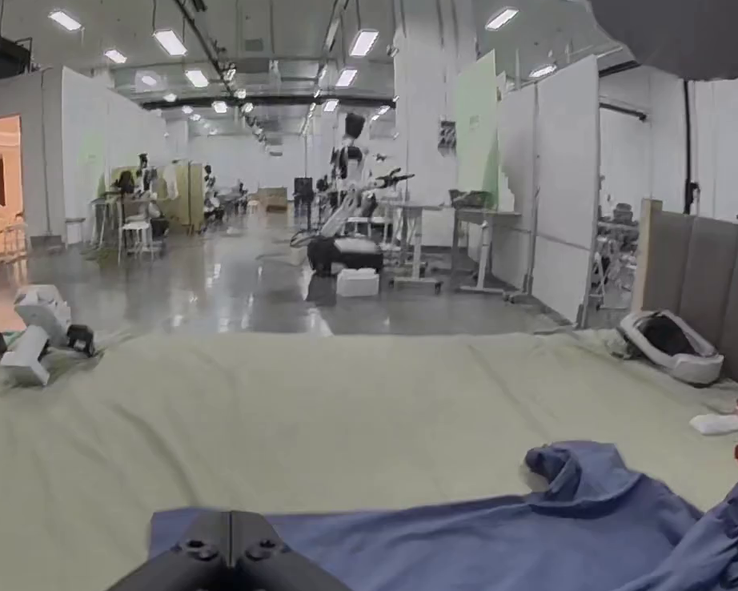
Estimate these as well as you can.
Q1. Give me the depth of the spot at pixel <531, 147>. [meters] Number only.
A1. 3.678

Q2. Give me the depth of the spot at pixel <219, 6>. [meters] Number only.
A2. 6.582

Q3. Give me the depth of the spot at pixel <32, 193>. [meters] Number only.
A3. 5.653

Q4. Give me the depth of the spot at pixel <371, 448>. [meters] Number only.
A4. 0.599

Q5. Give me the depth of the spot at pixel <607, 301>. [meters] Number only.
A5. 4.144

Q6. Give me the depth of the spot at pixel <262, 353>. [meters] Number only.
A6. 0.924

